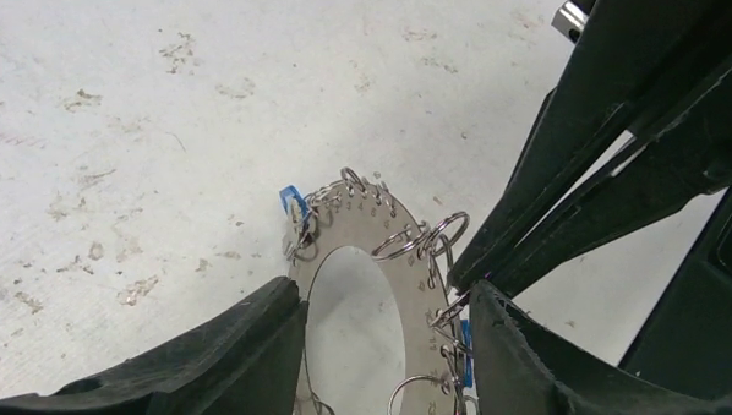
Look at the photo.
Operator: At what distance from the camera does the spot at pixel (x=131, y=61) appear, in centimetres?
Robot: 36.3cm
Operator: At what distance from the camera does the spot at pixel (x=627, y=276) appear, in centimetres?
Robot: 35.0cm
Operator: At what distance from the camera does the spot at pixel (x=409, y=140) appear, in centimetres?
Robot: 37.3cm
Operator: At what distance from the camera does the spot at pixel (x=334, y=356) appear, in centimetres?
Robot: 28.7cm
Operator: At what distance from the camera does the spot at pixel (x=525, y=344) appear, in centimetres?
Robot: 9.1cm
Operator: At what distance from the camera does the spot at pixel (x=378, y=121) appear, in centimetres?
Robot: 37.7cm
